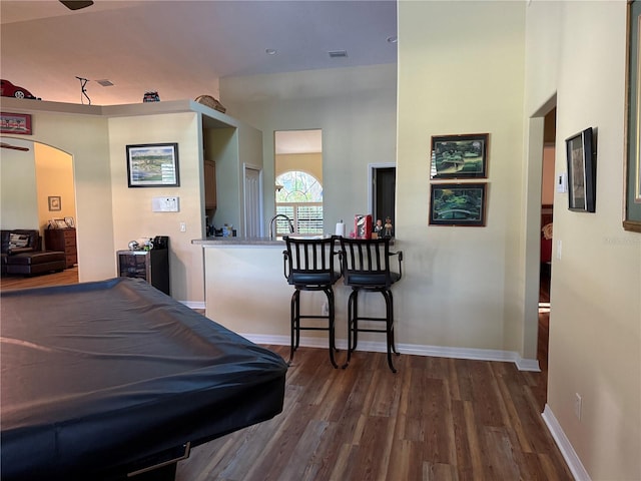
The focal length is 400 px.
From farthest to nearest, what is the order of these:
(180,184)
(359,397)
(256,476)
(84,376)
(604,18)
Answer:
(180,184) > (359,397) > (256,476) > (604,18) > (84,376)

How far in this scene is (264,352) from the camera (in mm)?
1366

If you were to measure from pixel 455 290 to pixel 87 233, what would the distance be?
15.6 ft

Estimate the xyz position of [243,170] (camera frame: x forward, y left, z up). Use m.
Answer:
(6.14, 1.19, 1.08)

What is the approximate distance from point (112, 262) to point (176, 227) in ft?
3.62

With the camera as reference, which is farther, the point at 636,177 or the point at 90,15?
the point at 90,15

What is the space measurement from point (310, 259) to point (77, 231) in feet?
11.7

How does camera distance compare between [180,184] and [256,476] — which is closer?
[256,476]

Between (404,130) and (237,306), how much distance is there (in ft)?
7.61

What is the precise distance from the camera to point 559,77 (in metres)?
2.33

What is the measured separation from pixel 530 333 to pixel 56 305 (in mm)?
3375

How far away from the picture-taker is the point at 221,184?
239 inches

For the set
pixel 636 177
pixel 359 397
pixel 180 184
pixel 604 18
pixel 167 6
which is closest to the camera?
pixel 636 177

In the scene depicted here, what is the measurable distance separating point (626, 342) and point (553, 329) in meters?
0.96

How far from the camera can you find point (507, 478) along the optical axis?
195 cm

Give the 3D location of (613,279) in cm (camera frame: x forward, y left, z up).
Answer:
(160, -118, -16)

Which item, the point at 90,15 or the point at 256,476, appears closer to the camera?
the point at 256,476

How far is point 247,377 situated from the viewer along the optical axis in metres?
1.17

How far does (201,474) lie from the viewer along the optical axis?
200 cm

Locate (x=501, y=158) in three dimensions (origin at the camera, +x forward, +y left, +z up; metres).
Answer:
(3.32, -1.52, 0.69)

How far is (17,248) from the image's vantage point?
8.05 meters

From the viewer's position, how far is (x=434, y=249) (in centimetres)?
350

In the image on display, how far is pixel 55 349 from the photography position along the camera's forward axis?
1.42 metres
